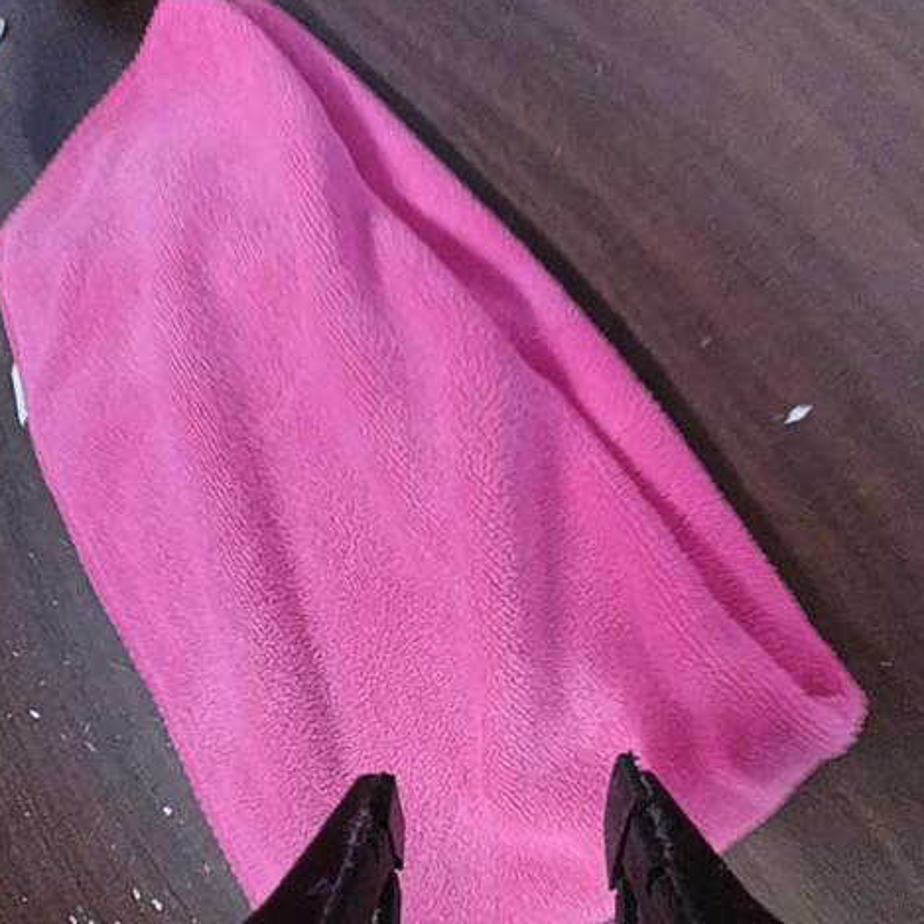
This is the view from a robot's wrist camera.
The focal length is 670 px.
How much reach is still needed along the approach axis to get level with the pink towel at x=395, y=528?
=> 6.7 cm more.
The pink towel: lateral and vertical shift needed to align the TCP?
=> Move 2.4 cm left and 1.0 cm up.
